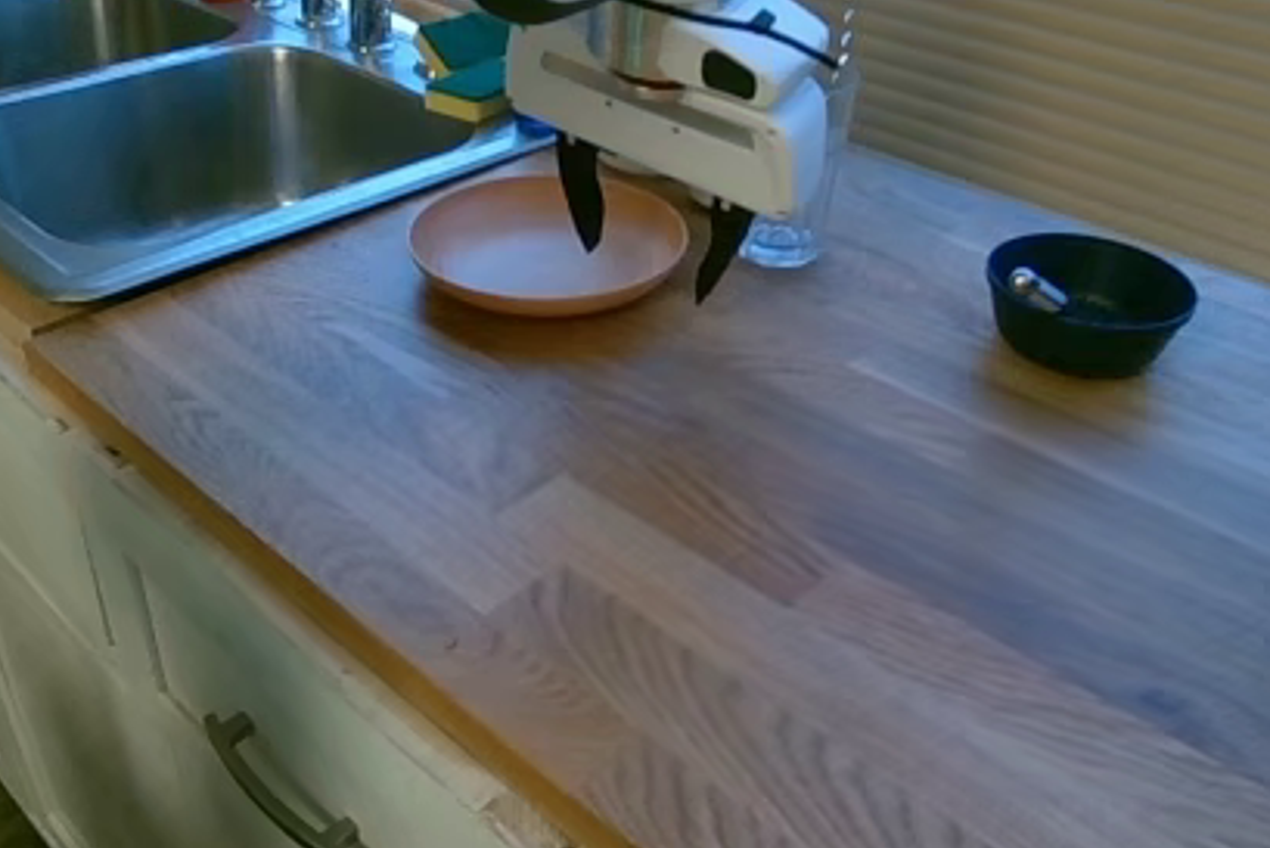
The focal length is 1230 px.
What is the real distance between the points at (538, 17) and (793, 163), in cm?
16.5
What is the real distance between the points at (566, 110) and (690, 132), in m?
0.086
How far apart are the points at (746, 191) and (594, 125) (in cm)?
10.2
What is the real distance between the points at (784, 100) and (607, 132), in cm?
12.9
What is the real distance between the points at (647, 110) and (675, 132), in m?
0.020
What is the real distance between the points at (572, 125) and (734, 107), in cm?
12.5
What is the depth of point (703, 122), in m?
0.672
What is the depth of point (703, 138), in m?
0.675
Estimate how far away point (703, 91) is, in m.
0.642
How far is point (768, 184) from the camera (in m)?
0.667
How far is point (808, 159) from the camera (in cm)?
65.3
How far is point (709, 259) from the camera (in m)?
0.740
